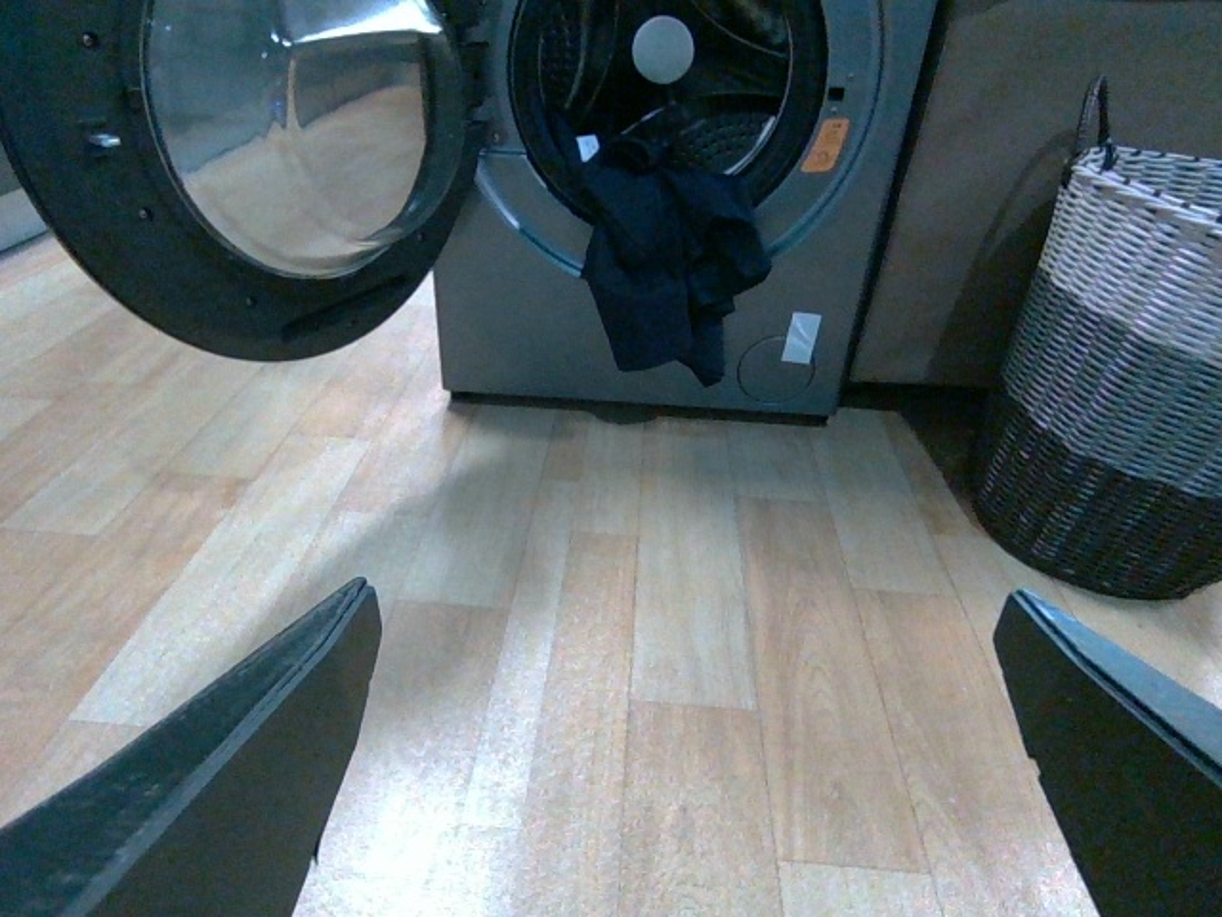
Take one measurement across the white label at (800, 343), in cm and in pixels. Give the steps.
Real size ≈ 7.2 cm
Endpoints: (796, 362), (807, 314)
Size in the image = √((807 − 796)² + (362 − 314)²) = 49 px
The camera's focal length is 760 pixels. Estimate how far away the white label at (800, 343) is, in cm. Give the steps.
Depth = focal length × real size ÷ size in the image = 760 × 7.2 ÷ 49 = 111.7 cm
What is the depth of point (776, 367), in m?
1.114
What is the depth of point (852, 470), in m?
1.125
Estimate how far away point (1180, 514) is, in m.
0.832
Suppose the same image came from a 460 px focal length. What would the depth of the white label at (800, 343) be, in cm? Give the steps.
Depth = focal length × real size ÷ size in the image = 460 × 7.2 ÷ 49 = 67.6 cm
